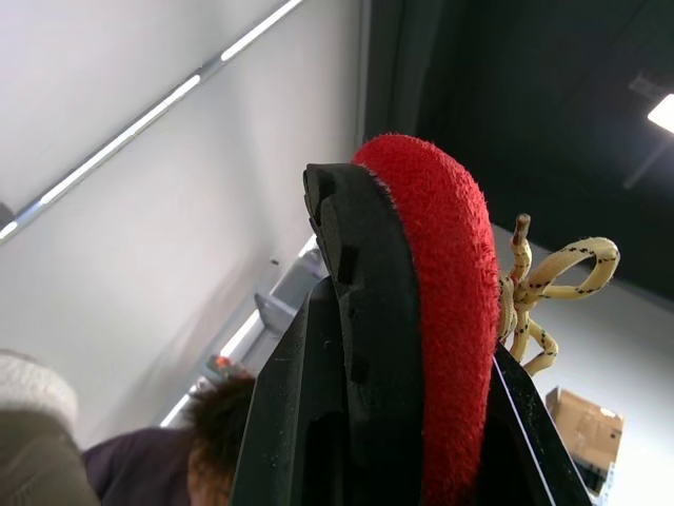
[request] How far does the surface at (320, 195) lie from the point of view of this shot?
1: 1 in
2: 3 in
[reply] 2
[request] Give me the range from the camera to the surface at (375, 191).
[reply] 3 in.
